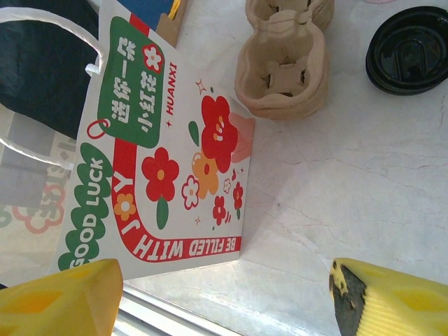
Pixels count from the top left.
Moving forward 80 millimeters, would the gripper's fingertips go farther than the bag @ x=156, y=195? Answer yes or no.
No.
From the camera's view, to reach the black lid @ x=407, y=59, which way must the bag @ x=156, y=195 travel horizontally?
Right.
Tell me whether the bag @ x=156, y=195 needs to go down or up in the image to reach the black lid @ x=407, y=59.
Up.
